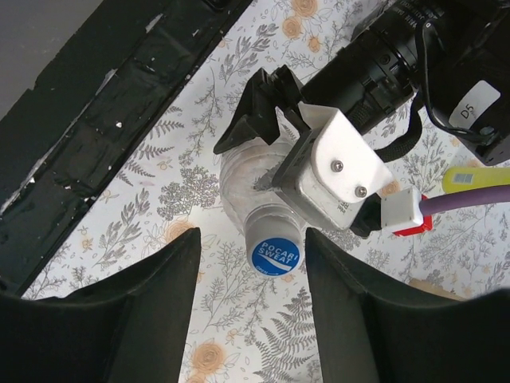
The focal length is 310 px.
Question: Work out how far left or right the blue cap seen at 275,254 is from the claw. Use centimeters. Return JSON. Positive means left.
Answer: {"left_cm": -1.2}

